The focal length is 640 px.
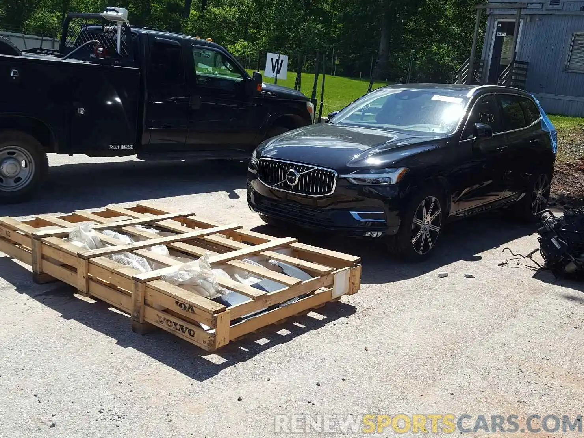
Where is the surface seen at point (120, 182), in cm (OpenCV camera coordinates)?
(-266, -57, 996)

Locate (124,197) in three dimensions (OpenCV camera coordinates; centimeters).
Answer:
(-234, -31, 897)

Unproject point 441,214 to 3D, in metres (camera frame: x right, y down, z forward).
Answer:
(1.63, -0.05, 7.06)

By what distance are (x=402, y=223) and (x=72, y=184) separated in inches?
209

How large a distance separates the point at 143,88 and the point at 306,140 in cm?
300

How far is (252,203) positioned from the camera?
7.28 metres

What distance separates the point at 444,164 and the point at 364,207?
1.21 metres

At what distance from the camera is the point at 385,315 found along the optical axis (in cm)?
538

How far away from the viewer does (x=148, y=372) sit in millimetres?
4105

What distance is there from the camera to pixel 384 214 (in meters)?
6.41

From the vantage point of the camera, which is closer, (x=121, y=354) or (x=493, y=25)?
(x=121, y=354)

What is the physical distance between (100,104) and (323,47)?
4227 cm

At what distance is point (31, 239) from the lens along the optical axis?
5435 mm

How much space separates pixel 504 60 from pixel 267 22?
30.5 meters

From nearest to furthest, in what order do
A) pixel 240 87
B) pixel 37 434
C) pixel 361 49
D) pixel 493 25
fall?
1. pixel 37 434
2. pixel 240 87
3. pixel 493 25
4. pixel 361 49

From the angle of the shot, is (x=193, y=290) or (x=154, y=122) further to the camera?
(x=154, y=122)

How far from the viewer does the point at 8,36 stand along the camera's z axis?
19.8 m

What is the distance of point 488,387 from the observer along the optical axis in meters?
4.26

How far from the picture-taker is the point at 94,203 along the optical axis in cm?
847

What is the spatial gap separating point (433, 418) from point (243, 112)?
734 cm

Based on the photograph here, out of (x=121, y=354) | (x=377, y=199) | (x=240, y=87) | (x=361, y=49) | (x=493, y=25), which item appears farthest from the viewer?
(x=361, y=49)

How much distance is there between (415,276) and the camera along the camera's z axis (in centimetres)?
650

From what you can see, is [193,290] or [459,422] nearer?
[459,422]
